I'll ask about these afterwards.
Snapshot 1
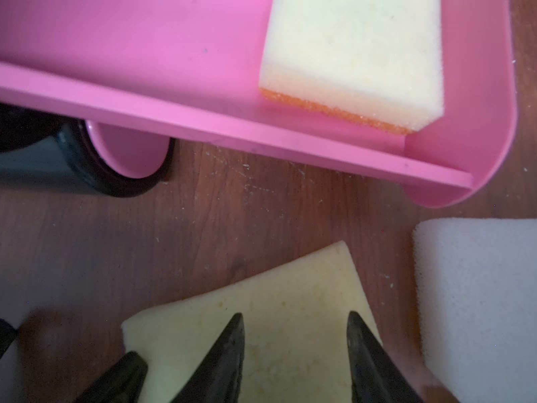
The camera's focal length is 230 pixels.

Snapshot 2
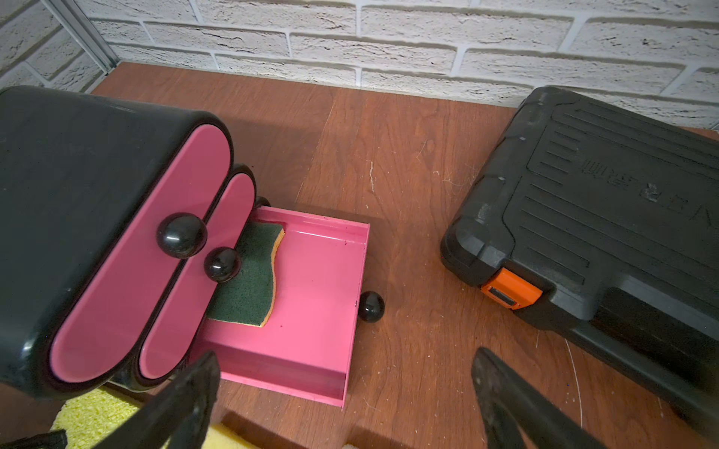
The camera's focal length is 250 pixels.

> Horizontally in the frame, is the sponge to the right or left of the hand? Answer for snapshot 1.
Right
